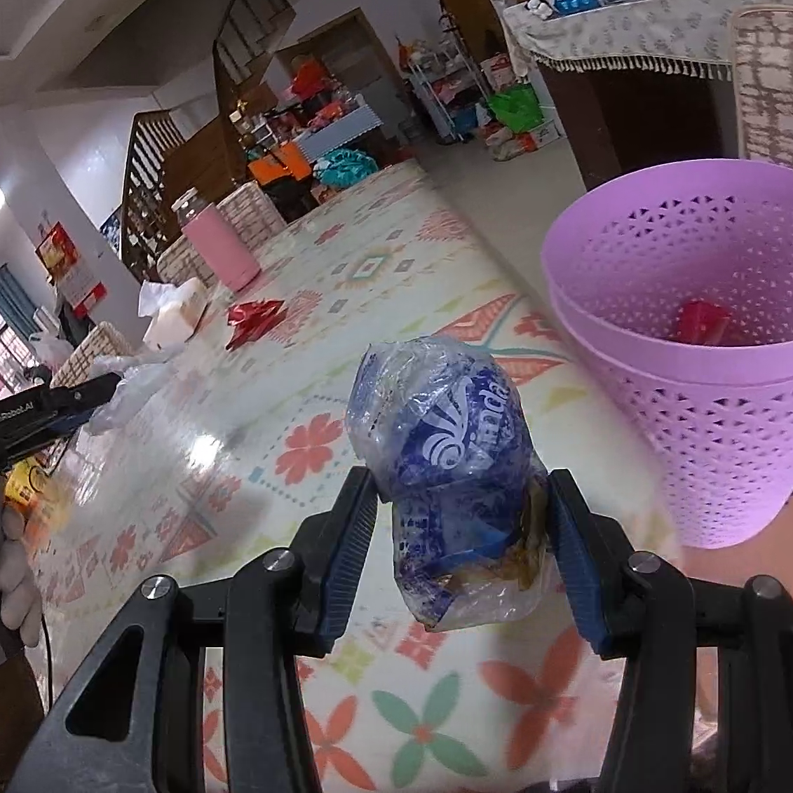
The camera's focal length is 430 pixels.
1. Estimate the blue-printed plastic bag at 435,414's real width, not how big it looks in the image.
Close to 0.04 m.
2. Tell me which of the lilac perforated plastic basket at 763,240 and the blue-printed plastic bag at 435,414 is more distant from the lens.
The farther one is the lilac perforated plastic basket.
